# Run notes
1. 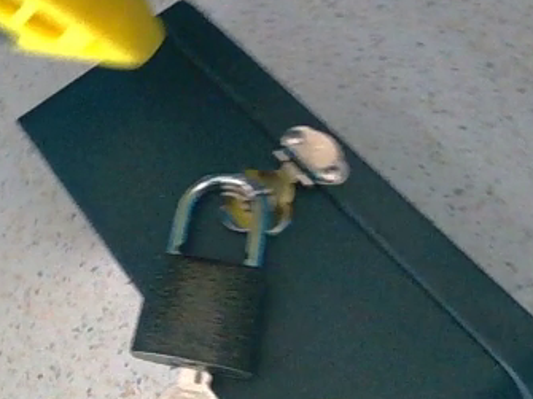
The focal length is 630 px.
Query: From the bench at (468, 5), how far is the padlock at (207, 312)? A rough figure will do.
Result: 0.30 meters
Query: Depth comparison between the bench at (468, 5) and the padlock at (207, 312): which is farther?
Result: the bench
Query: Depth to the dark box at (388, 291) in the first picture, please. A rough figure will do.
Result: 0.17 meters
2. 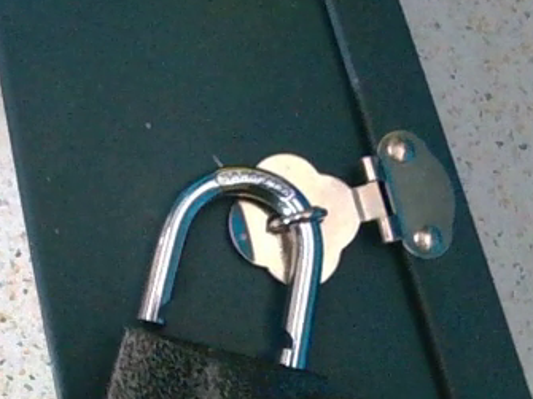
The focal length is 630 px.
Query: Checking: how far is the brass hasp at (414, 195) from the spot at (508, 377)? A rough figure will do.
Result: 0.03 meters
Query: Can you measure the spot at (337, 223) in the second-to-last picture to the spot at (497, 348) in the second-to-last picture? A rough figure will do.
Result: 0.05 meters
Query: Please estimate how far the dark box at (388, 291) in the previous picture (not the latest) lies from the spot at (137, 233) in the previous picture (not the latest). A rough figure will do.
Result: 0.07 meters
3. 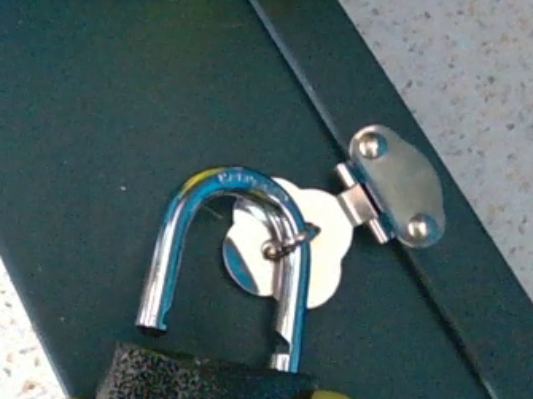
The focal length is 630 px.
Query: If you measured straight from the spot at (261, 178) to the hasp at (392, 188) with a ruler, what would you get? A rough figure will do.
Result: 0.02 meters
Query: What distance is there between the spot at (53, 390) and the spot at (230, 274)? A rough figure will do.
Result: 0.13 meters
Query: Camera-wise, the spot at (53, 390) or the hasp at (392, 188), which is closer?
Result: the hasp at (392, 188)
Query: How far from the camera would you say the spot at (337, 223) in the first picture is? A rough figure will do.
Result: 0.18 meters
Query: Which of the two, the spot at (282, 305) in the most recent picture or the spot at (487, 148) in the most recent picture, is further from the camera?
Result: the spot at (487, 148) in the most recent picture
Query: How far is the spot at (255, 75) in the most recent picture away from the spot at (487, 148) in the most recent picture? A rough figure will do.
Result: 0.18 meters
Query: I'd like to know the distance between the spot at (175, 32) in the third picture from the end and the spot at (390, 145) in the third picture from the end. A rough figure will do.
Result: 0.16 meters
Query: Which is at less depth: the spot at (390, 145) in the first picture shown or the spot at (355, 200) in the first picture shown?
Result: the spot at (355, 200) in the first picture shown
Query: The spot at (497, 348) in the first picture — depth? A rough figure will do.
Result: 0.16 meters
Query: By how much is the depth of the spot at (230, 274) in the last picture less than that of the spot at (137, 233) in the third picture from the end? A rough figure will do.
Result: 0.08 meters
